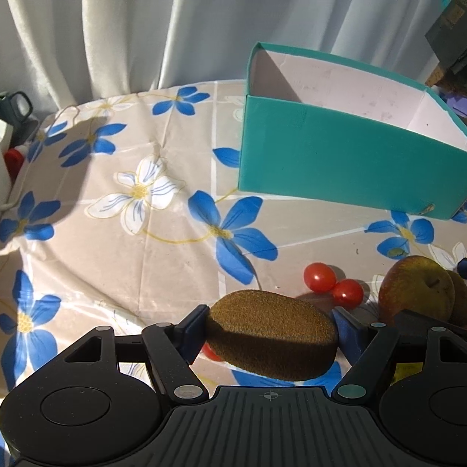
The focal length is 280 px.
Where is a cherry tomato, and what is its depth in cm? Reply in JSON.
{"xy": [319, 276], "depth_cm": 22.3}
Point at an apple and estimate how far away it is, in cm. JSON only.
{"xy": [417, 284], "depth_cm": 18.8}
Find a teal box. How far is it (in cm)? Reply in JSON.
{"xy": [333, 127], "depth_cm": 22.2}
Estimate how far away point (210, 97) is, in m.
0.41
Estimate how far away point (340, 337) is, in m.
0.12
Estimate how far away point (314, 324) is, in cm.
12.2
